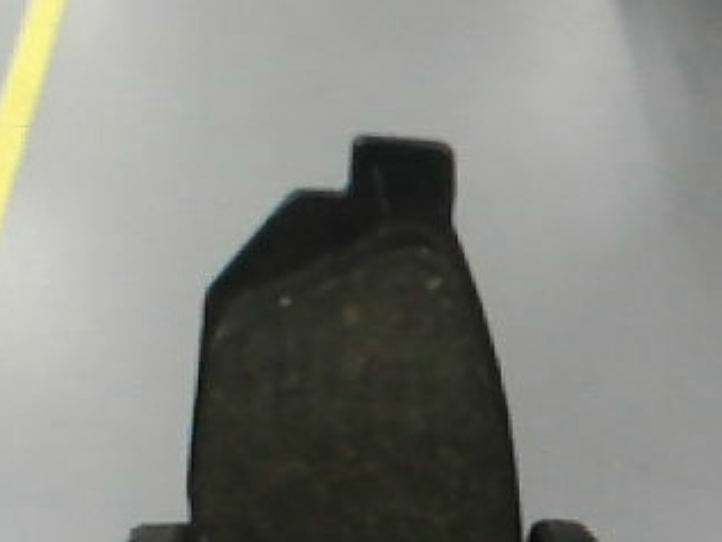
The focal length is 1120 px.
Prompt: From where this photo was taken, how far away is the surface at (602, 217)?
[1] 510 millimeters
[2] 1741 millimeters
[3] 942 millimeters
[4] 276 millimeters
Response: [2]

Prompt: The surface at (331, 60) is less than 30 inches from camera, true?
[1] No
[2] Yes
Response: [1]

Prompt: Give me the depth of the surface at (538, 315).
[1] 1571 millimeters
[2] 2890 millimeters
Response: [1]

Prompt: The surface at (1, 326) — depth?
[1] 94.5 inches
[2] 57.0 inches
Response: [2]

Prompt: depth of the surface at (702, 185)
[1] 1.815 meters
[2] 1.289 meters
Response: [1]

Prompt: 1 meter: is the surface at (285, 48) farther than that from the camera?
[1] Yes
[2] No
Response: [1]

